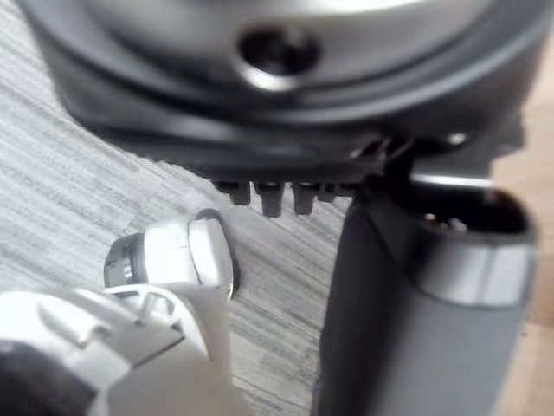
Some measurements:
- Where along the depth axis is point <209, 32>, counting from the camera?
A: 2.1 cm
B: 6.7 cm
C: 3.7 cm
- C
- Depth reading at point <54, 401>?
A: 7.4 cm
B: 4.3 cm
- A
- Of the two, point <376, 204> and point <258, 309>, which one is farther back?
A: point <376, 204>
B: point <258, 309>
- B
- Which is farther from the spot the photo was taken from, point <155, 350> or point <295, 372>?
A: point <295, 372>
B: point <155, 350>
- A
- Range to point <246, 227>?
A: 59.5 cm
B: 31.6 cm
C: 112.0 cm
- A
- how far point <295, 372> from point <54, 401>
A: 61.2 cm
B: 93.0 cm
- A
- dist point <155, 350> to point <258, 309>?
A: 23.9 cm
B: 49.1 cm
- B
